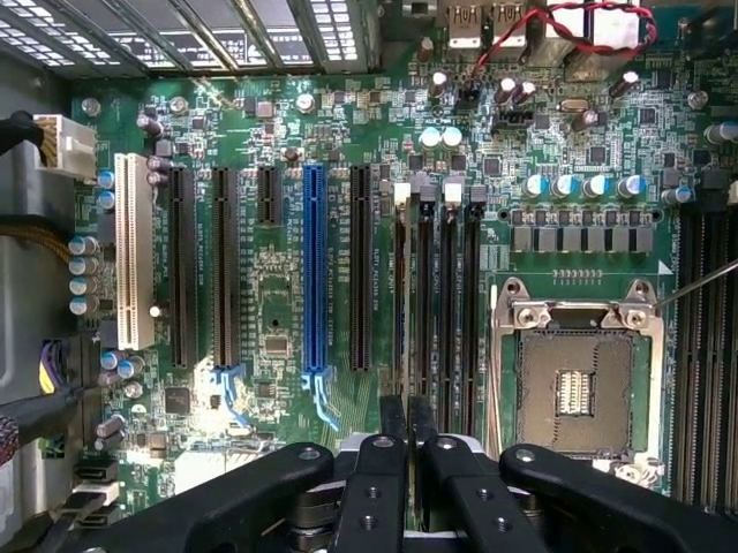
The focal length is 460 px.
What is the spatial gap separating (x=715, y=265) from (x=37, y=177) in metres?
0.297

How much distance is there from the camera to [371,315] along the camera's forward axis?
0.662ft

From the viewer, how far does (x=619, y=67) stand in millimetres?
186

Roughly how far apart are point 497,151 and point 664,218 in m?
0.078

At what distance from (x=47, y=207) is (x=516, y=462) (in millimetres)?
217

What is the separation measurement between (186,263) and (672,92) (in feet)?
0.737

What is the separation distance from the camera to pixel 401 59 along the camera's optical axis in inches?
7.82

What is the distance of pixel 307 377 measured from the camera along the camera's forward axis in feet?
0.633

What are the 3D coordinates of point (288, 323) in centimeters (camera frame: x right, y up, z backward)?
(-3.6, -1.9, -20.7)

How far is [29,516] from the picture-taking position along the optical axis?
0.202m

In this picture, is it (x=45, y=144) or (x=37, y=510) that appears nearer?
(x=45, y=144)

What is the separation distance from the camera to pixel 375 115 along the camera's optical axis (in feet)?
0.656

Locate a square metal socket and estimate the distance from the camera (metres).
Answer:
(573,386), 0.201 metres

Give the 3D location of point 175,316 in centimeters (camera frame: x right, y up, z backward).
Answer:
(-8.4, -1.5, -19.8)

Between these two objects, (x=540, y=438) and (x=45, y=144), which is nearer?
(x=45, y=144)

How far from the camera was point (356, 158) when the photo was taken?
0.201 meters

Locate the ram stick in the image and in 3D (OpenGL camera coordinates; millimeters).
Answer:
[403, 300], at (15, -8, -201)

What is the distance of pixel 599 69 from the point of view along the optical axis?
184mm

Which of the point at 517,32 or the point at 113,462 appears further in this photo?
the point at 113,462
